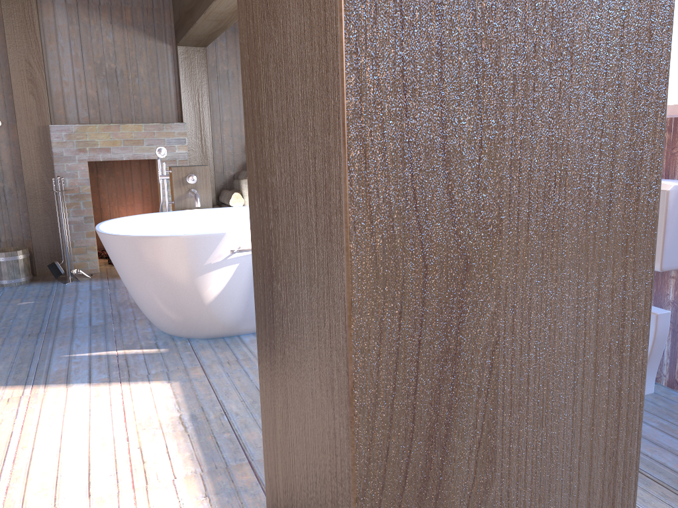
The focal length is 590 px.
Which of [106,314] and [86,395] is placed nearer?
[86,395]

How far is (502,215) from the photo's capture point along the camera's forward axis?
39 cm

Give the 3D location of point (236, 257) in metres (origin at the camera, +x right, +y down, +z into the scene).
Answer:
(-0.55, 0.02, 3.15)

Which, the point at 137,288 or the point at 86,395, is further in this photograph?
the point at 137,288

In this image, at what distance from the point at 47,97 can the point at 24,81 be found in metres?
0.21

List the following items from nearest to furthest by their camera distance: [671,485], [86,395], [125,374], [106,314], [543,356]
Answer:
[543,356] → [671,485] → [86,395] → [125,374] → [106,314]

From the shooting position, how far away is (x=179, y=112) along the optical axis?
5489mm

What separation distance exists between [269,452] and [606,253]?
14.9 inches

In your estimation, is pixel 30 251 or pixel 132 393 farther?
pixel 30 251

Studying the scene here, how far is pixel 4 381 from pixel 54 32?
3388mm

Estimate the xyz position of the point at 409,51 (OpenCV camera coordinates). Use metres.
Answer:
(0.04, -0.12, 0.34)

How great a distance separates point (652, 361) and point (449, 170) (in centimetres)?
250

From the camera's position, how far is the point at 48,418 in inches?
96.9

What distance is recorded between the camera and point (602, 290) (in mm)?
433

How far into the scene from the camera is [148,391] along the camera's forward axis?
2.69 meters

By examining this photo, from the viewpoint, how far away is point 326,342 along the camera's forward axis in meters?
0.40

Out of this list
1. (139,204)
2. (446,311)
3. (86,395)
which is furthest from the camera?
(139,204)

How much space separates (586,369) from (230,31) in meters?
5.68

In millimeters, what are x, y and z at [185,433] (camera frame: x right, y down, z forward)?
(-603, 704, 2299)

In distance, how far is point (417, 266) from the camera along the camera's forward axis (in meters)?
0.37

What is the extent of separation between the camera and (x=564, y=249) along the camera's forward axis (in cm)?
41

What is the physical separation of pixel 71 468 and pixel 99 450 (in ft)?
0.43

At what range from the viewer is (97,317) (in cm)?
389
